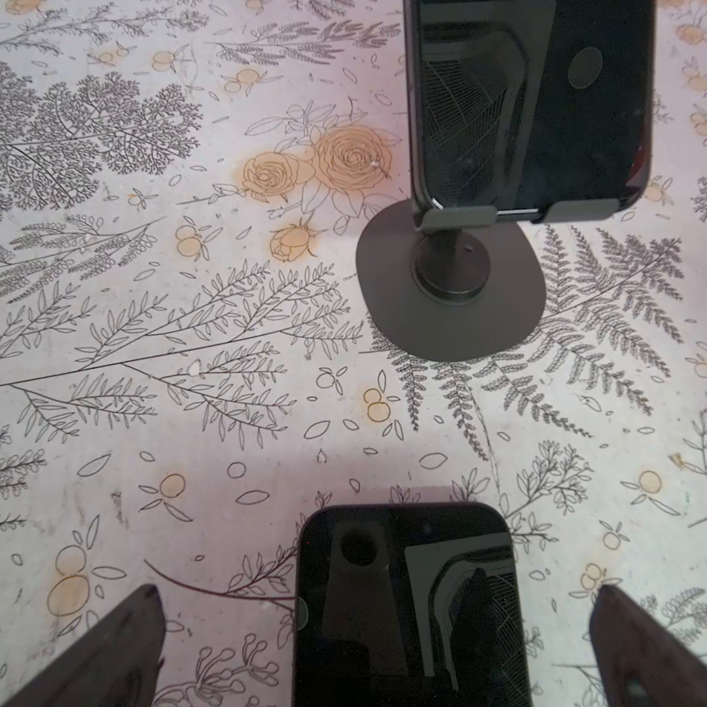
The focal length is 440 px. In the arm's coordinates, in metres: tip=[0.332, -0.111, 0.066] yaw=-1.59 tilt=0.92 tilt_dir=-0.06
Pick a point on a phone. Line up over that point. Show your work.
Phone: at (409, 639)
Going straight down, the gripper lands at: (375, 594)
Gap right in the picture ≈ 0.011 m
Gap up in the picture ≈ -0.012 m
Picture right, in the arm's axes = (cos(yaw), sin(yaw)) = (cos(-1.59), sin(-1.59)) = (-0.019, -1.000)
Picture up, in the arm's axes = (-sin(yaw), cos(yaw)) = (1.000, -0.019)
Move = gap right × picture right + gap up × picture up = 0.011 × (-0.019, -1.000) + (-0.012) × (1.000, -0.019) = (-0.012, -0.011) m
Goal = tip + move = (0.332, -0.111) + (-0.012, -0.011) = (0.320, -0.122) m
Distance to move = √((-0.012)² + (-0.011)²) = 0.016 m
Lined up before the move (within 0.02 m)? 0.016 < 0.02, so yes
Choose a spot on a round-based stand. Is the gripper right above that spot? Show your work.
Round-based stand: at (453, 290)
Going straight down, the gripper lands at: (375, 594)
Gap right in the picture ≈ 0.032 m
Gap up in the picture ≈ 0.106 m
Picture right, in the arm's axes = (cos(yaw), sin(yaw)) = (cos(-1.59), sin(-1.59)) = (-0.019, -1.000)
Picture up, in the arm's axes = (-sin(yaw), cos(yaw)) = (1.000, -0.019)
Move = gap right × picture right + gap up × picture up = 0.032 × (-0.019, -1.000) + 0.106 × (1.000, -0.019) = (0.105, -0.034) m
Goal = tip + move = (0.332, -0.111) + (0.105, -0.034) = (0.437, -0.145) m
Distance to move = √(0.105² + (-0.034)²) = 0.110 m
Lined up (within 0.02 m)? 0.110 ≥ 0.02, so no
